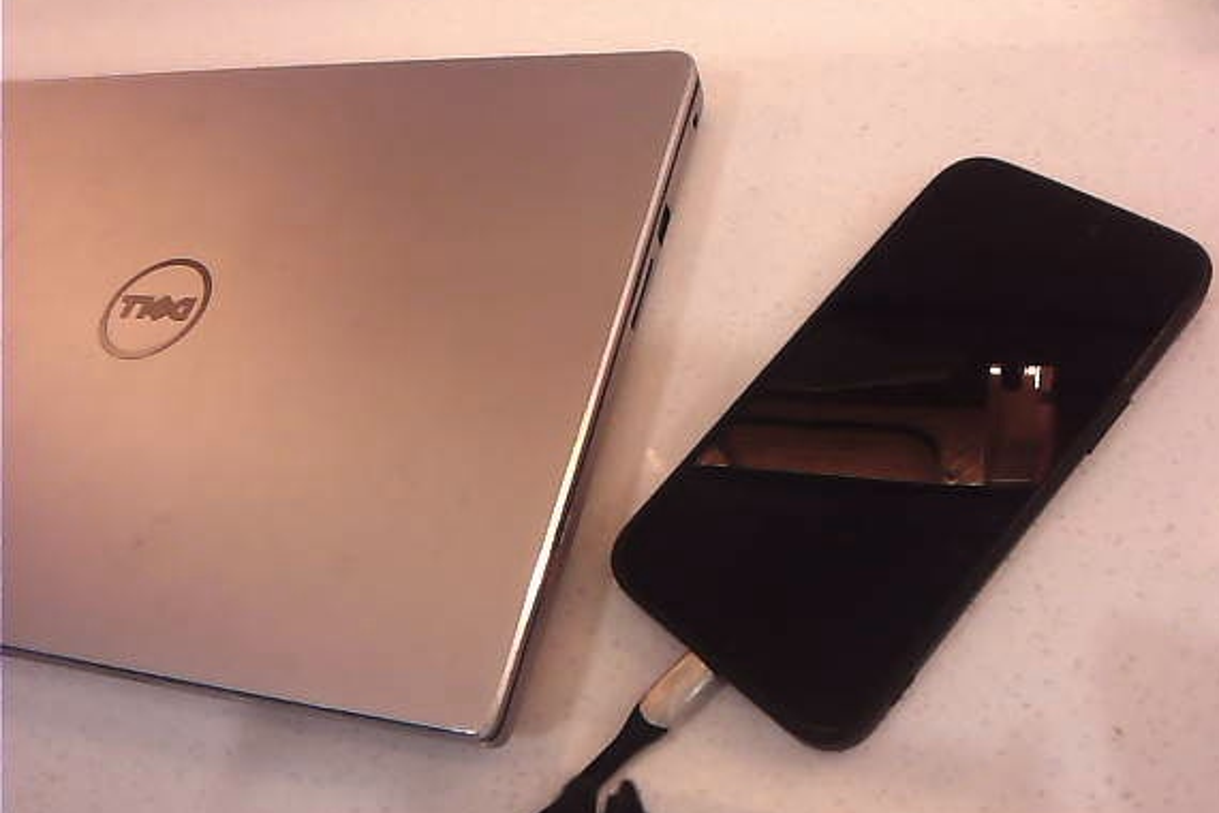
If the picture were reflected across its vertical centre line, is the laptop located at (x=323, y=362) then to the right or left of the phone located at (x=922, y=448)?
right
If a line-scan sensor read this frame column by column starting from the right edge, which would it capture first, the charging port located at (x=706, y=668) or the laptop located at (x=323, y=362)?
the charging port
Which way, left or right, would the charging port located at (x=706, y=668) travel in the picture if someone kicked it straight away from the phone located at (x=922, y=448)?
left
